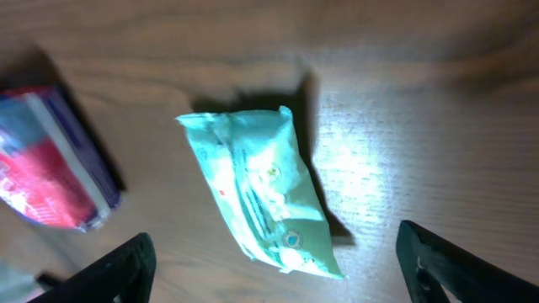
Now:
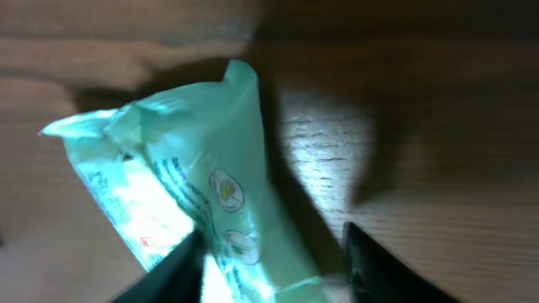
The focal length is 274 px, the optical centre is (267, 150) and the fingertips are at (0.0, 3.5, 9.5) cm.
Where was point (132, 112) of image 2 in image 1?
[226, 120]
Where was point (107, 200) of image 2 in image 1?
[204, 164]
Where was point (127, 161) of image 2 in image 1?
[219, 144]
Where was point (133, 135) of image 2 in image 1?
[225, 132]
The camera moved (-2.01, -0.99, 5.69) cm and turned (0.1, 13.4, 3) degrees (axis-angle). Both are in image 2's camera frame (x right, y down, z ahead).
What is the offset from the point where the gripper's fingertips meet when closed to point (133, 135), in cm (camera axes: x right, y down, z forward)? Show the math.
In image 1: (225, 132)
Lens distortion: too large to triangulate
Estimated depth ≈ 7.5 cm
Right of the camera = (x − centre x) × depth ÷ focal length = (133 − 267) × 7.5 ÷ 274 = -3.7 cm
Down from the camera = (y − centre y) × depth ÷ focal length = (135 − 150) × 7.5 ÷ 274 = -0.4 cm
Offset = (right, down, depth) − fingertips = (-3.7, -0.4, 7.5) − (0.0, 3.5, 9.5) = (-3.7, -3.9, -2.0) cm
If I closed now, would that point be between the fingertips? no
